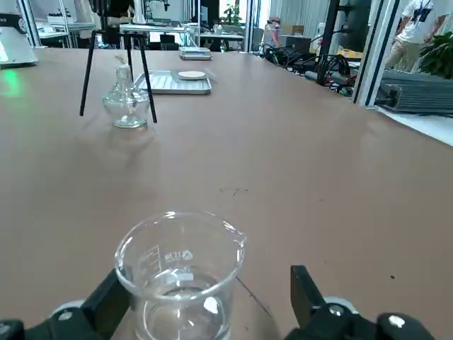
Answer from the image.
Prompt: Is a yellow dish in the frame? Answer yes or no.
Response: no

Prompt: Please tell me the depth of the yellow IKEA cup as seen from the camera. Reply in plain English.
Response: The camera can't see the yellow IKEA cup from here.

